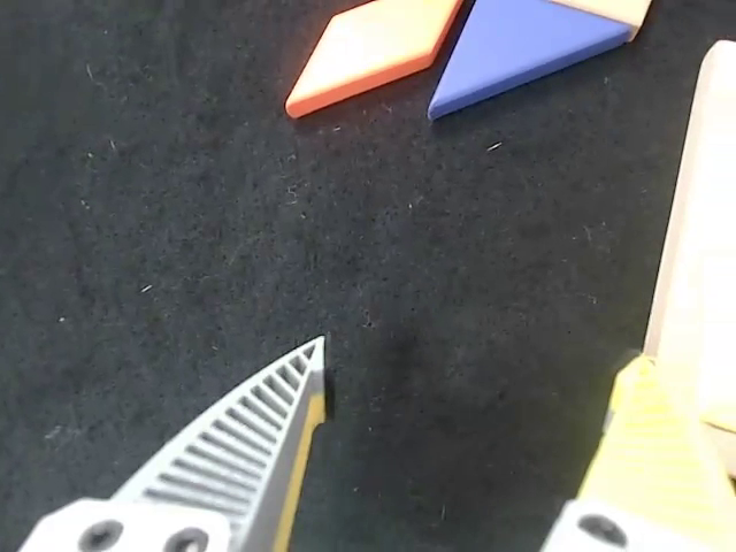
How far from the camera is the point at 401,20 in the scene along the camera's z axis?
166mm

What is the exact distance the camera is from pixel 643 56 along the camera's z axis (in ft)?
0.541

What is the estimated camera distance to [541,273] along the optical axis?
0.493 feet

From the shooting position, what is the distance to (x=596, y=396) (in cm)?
14.1

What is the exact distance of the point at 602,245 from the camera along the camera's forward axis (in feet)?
0.495

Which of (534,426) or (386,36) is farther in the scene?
(386,36)

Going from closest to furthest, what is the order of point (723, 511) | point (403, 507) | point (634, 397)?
point (723, 511) → point (634, 397) → point (403, 507)

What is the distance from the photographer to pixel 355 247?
0.157 meters

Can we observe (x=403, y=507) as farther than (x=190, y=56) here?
No

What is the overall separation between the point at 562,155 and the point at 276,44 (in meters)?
0.100

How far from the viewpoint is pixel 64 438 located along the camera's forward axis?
0.493 ft

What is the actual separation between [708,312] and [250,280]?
0.422 ft

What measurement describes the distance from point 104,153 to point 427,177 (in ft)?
0.346

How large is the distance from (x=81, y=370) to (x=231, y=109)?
9.3 centimetres

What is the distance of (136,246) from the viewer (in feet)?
0.535

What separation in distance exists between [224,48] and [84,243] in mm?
79

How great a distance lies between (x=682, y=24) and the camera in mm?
167

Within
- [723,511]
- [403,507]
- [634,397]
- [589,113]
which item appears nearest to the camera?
[723,511]

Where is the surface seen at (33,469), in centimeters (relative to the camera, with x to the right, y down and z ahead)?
(-9.1, 5.7, 14.9)

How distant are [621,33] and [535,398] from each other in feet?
0.366

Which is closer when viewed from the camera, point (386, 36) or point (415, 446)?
point (415, 446)

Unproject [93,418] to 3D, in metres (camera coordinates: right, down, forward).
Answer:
(-0.075, 0.043, 0.151)

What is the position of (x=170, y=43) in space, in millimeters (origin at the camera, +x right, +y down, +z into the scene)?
(-63, -78, 180)
